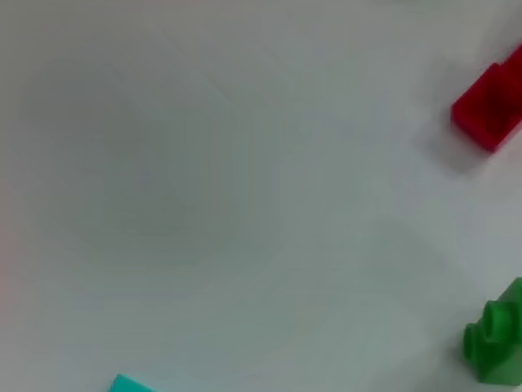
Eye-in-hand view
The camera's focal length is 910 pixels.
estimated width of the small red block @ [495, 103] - 1.8 centimetres.
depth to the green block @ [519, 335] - 18.8 centimetres.
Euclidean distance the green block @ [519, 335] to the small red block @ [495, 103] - 7.1 centimetres.
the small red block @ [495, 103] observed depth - 23.1 centimetres.
